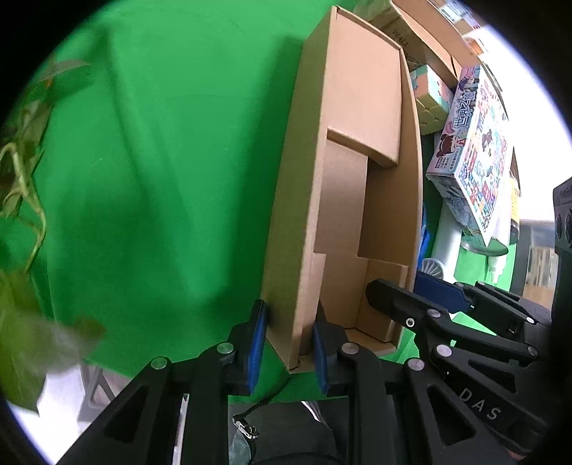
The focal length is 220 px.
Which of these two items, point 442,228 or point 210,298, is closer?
point 210,298

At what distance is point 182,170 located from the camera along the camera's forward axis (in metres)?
0.121

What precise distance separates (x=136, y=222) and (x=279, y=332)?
10.8cm

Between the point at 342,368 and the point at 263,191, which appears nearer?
the point at 342,368

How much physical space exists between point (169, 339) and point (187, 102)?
0.530ft

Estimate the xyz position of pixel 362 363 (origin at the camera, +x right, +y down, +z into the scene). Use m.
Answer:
(0.028, 0.042, 0.068)

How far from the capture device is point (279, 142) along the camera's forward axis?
138 mm

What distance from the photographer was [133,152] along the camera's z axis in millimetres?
108

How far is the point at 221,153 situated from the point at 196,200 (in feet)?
0.110

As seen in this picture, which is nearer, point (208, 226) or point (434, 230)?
point (208, 226)

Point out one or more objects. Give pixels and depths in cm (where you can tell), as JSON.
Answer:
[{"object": "long open cardboard box", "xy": [358, 179]}, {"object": "green cloth", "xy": [161, 161], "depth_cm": 11.5}]

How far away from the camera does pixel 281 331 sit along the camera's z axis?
0.342ft

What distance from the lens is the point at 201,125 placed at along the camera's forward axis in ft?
0.393

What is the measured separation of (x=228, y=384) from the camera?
66 mm

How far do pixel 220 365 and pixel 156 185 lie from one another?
0.357 ft

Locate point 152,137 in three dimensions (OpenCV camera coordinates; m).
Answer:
(-0.086, -0.070, 0.110)

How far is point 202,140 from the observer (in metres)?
0.121

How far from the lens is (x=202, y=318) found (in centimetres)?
13.5
